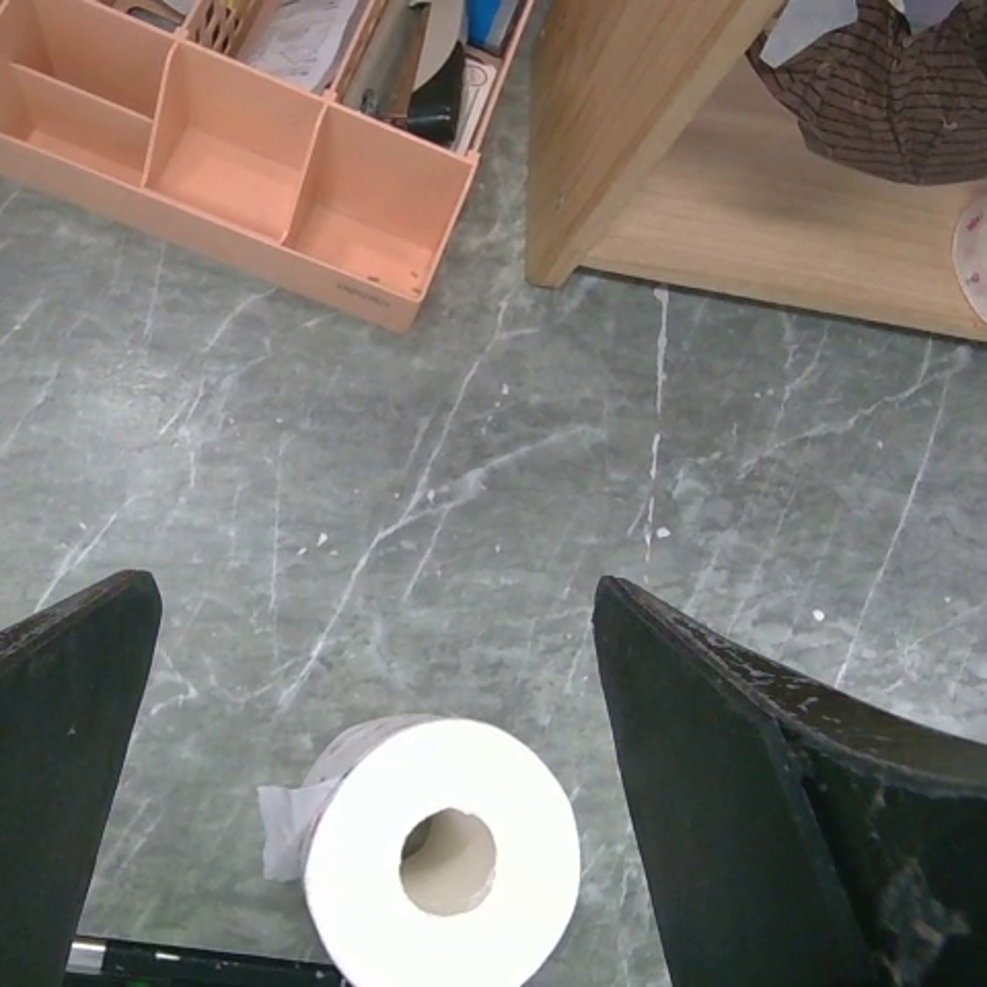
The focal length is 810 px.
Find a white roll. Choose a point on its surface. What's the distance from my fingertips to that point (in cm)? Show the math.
Where the fingertips would meet: pixel (411, 600), depth ≈ 14.9 cm
White roll: pixel (455, 842), depth ≈ 33.5 cm
Forward = object depth - fingertip depth = 33.5 - 14.9 = 18.6 cm
Right of the fingertips ≈ 2.0 cm
Down from the fingertips ≈ 12.5 cm
Total distance = √(forward² + right² + down²) = √(18.6² + 2.0² + 12.5²) = 22.5 cm
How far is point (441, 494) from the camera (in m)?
0.465
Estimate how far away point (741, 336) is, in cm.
53.2
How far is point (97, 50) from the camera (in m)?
0.418
